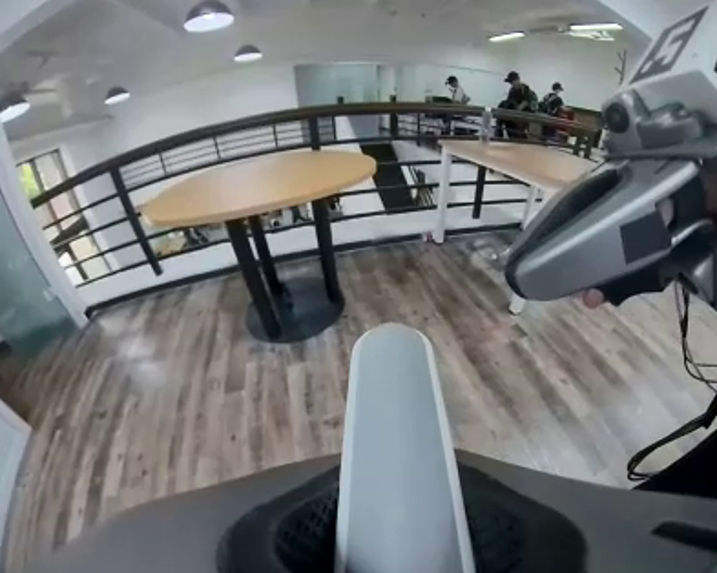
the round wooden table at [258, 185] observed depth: 37.9 in
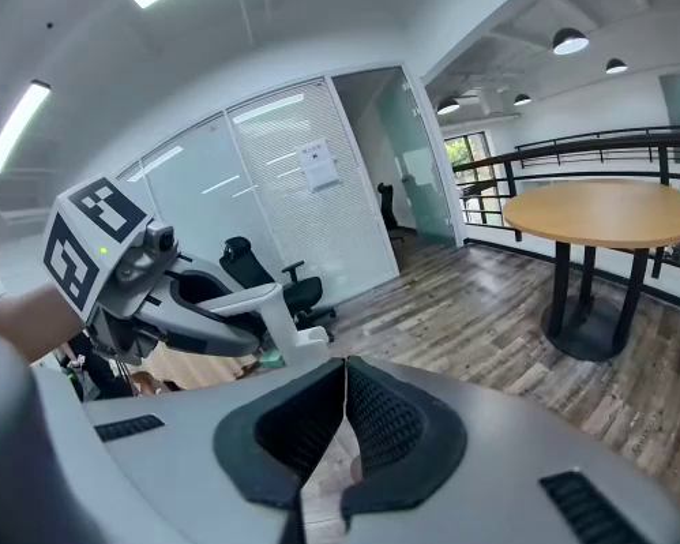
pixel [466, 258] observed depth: 81.3 in
